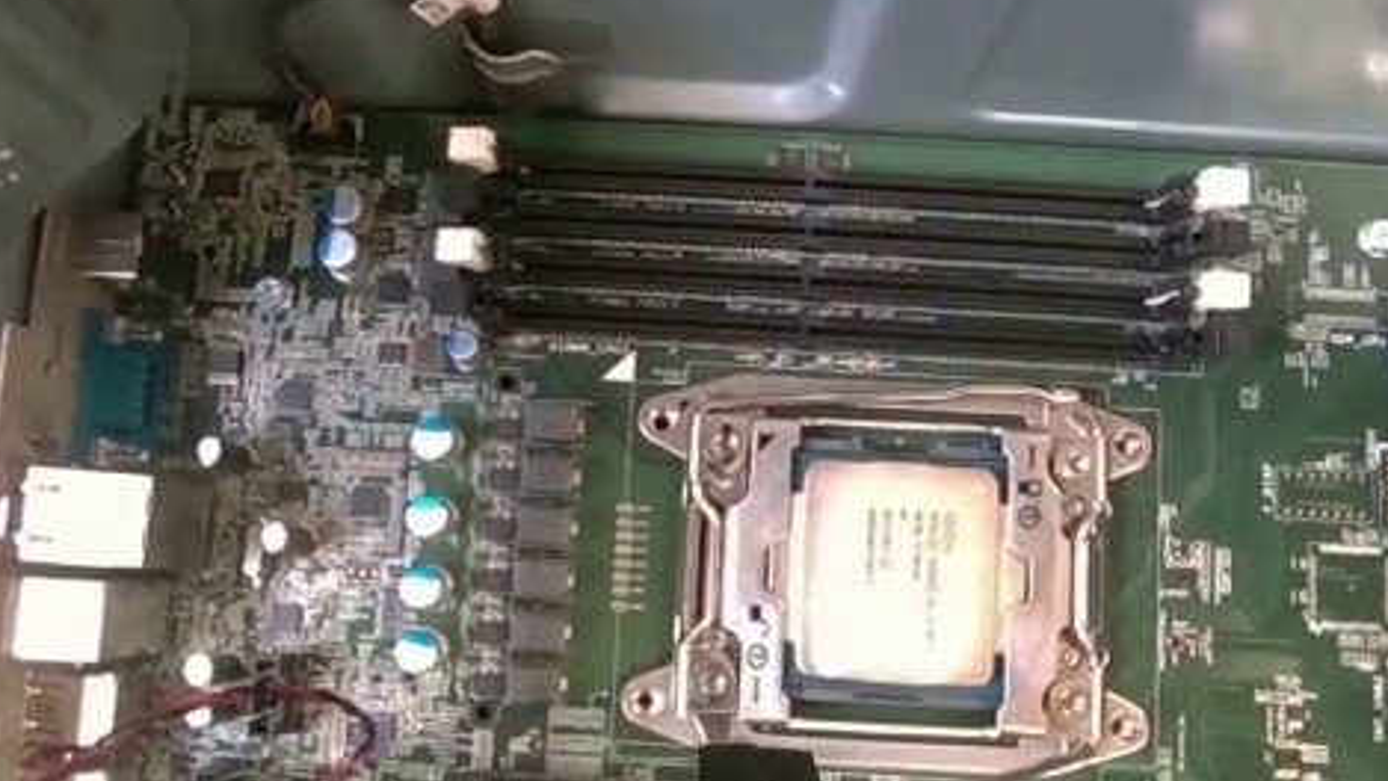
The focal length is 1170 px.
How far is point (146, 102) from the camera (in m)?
0.193
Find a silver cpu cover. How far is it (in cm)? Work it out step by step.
Pixel: (930, 566)
Edge pixels: (882, 766), (898, 385)
Size in the image = sqrt((898 - 882)^2 + (766 - 385)^2) = 381 px
Physical size: about 7.5 cm
Depth = focal length * physical size / size in the image = 1170 * 7.5 / 381 = 23.0 cm
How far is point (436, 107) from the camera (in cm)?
24.5
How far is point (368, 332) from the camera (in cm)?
23.7
